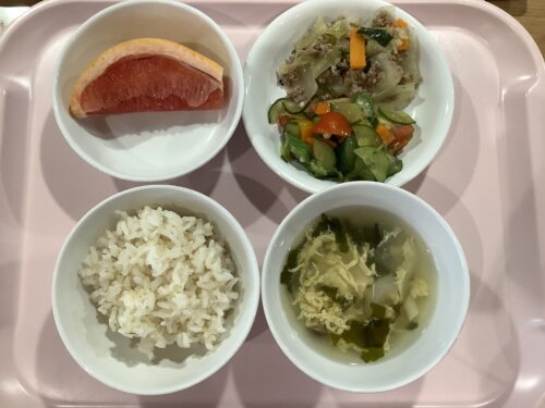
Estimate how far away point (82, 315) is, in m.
0.29
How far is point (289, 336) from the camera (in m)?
0.29
